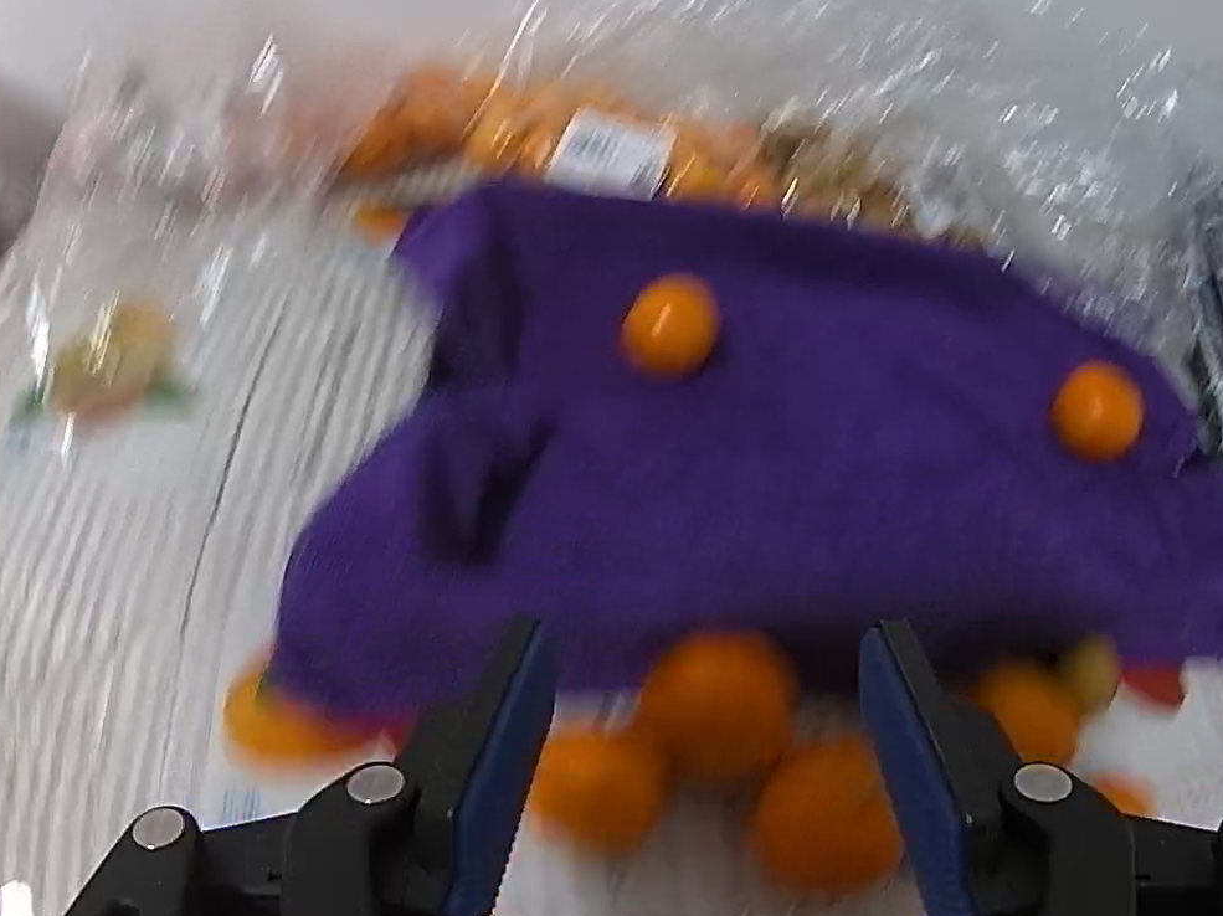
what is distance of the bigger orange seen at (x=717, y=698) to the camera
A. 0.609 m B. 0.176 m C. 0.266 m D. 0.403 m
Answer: B. 0.176 m
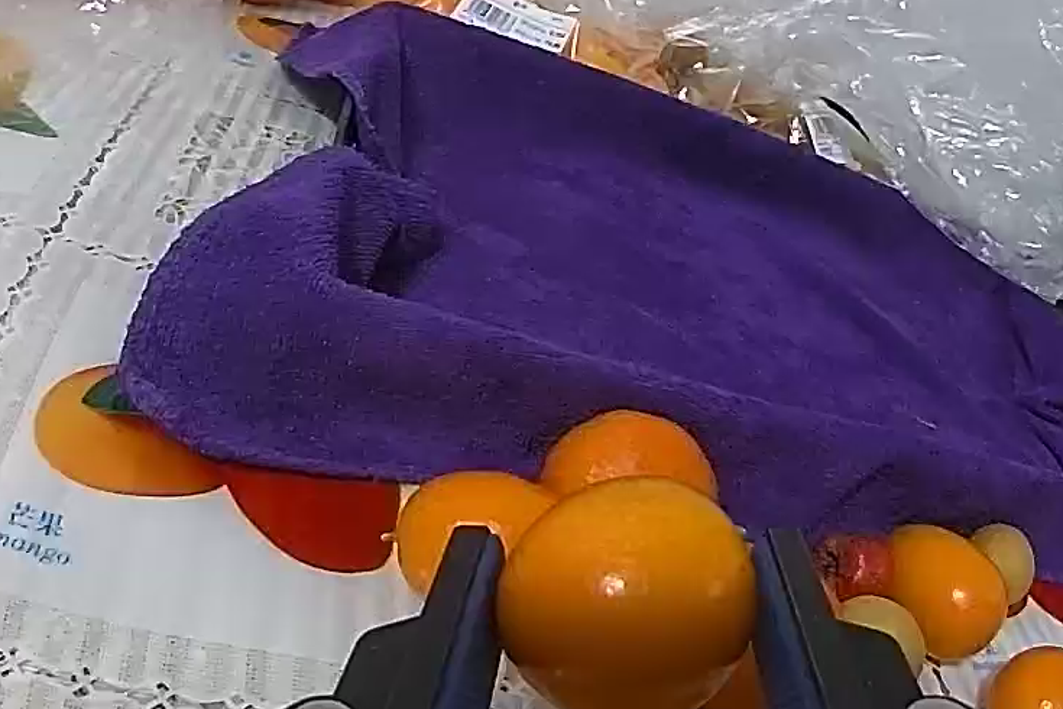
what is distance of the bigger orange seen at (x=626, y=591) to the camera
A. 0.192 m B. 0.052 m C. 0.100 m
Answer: C. 0.100 m
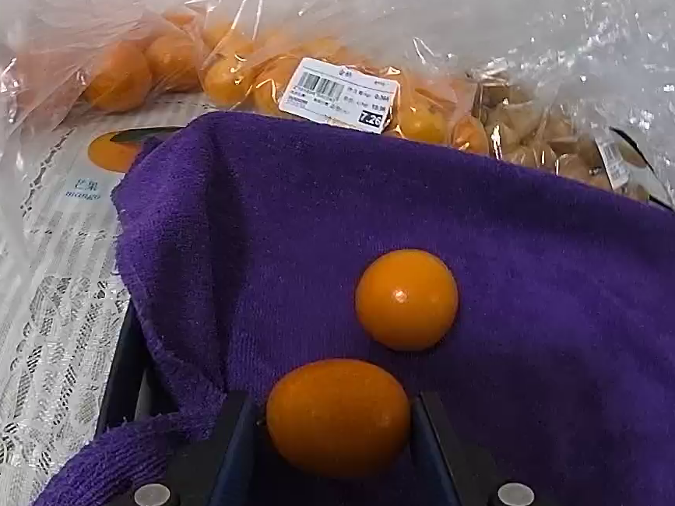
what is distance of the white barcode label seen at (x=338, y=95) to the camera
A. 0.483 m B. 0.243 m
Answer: B. 0.243 m
